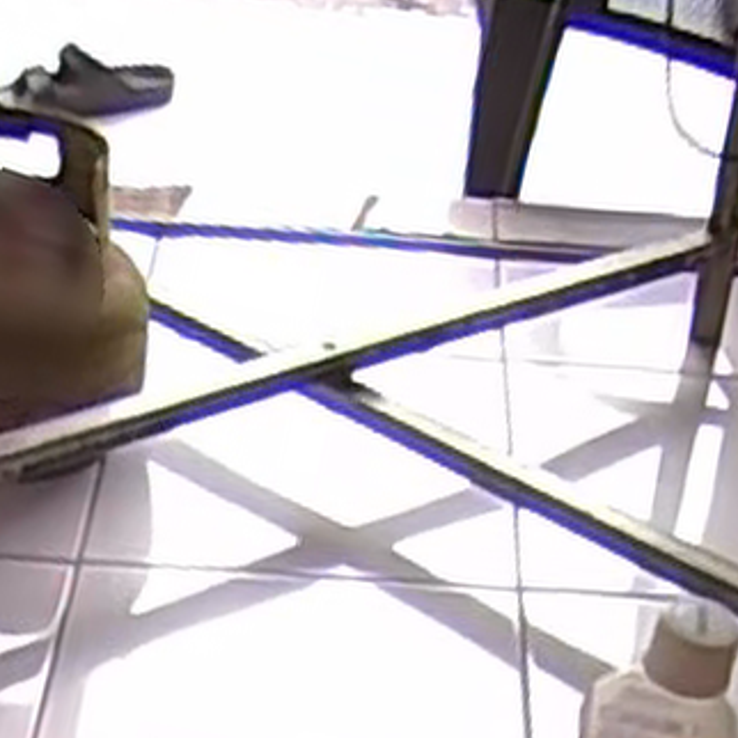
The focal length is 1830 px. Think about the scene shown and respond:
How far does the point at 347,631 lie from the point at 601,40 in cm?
87.2

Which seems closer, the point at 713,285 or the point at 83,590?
the point at 83,590

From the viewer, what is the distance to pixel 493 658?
1.79m

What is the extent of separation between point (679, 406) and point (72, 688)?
2.560 ft

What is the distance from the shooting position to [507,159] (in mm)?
2408

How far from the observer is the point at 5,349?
5.618 feet

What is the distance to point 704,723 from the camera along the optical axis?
0.69 metres

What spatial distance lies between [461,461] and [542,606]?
159 mm

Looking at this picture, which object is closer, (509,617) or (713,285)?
(509,617)

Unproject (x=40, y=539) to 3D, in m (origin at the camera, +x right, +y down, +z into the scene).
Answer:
(-0.307, 0.160, 1.707)

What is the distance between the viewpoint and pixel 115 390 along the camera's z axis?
171.0cm

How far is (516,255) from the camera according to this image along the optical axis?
226.4 centimetres

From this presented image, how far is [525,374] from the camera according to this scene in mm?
2154

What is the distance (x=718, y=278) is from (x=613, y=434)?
0.22m

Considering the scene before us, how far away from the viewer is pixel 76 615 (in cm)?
169.8

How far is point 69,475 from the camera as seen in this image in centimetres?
170.6

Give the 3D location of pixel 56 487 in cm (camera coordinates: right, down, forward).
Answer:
(-29.6, 11.2, 173.6)

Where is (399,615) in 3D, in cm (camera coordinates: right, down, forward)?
(3.0, 24.2, 178.7)

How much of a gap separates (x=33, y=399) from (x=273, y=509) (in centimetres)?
33.4

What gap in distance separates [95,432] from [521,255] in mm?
804
